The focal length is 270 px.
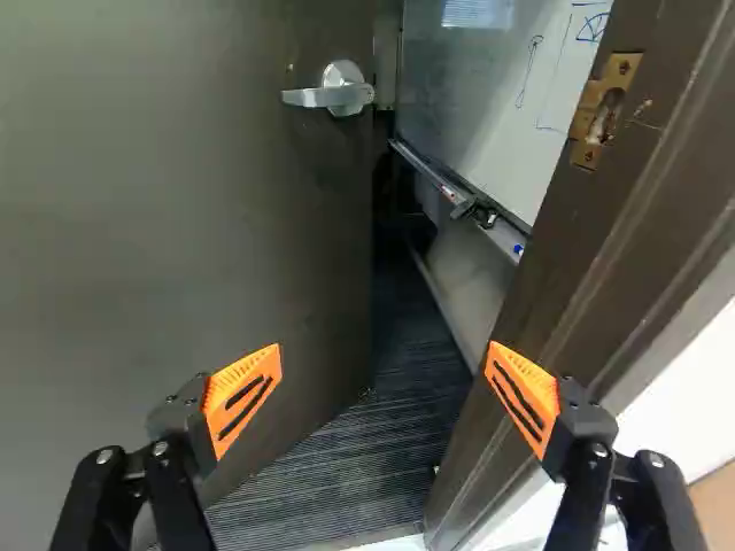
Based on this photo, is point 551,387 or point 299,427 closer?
point 551,387

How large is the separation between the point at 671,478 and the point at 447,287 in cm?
146.5

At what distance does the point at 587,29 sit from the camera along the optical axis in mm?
505

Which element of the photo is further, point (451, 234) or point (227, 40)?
point (451, 234)

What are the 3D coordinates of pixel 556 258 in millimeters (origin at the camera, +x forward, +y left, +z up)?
(214, -141, 22)

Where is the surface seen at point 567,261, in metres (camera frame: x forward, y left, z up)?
(0.203, -0.142, 0.019)

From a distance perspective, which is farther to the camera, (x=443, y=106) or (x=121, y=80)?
(x=443, y=106)

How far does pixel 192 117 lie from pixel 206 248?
0.198 m

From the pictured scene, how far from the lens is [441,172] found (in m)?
1.212

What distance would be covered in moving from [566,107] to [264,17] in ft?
1.991

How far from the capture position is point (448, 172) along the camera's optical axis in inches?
46.23

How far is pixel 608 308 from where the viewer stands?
0.184 meters

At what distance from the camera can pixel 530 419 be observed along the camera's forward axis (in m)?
0.132

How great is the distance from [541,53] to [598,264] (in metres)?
0.730

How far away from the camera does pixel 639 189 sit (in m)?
0.154

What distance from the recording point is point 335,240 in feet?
2.139

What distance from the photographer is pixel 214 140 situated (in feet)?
1.333
